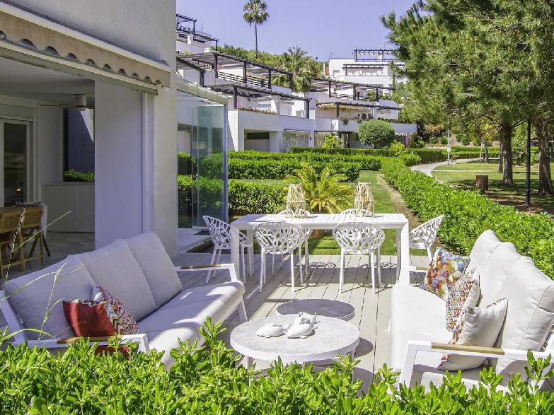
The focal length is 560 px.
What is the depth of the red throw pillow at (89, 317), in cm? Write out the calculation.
Edge pixels: (62, 303), (116, 333)
Actual size ≈ 38.8 cm
Apparent size = √((116 − 62)² + (333 − 303)²) = 62 px
Depth = focal length × actual size / apparent size = 560 × 38.8 / 62 = 350.5 cm
